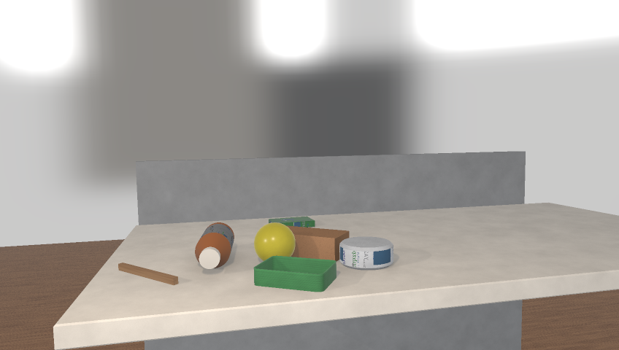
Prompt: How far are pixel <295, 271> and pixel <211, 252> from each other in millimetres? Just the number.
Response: 128

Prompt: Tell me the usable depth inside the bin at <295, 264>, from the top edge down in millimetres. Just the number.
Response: 22

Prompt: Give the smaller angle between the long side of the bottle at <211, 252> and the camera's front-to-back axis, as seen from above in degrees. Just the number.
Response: 6

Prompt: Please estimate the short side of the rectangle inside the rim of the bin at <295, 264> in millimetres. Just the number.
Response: 69

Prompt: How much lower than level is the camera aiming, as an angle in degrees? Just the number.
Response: 5

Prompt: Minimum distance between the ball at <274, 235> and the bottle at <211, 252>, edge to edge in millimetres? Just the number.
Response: 37

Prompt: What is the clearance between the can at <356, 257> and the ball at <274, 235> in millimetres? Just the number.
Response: 71

